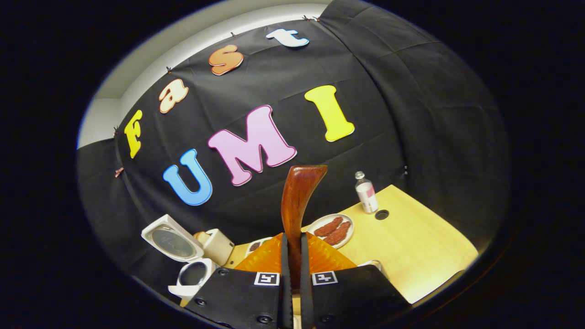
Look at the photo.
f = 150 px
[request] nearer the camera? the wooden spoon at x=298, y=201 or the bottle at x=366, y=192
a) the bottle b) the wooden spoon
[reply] b
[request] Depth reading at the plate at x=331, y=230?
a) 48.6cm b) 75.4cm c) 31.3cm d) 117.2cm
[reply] a
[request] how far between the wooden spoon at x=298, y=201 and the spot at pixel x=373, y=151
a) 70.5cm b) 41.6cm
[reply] a
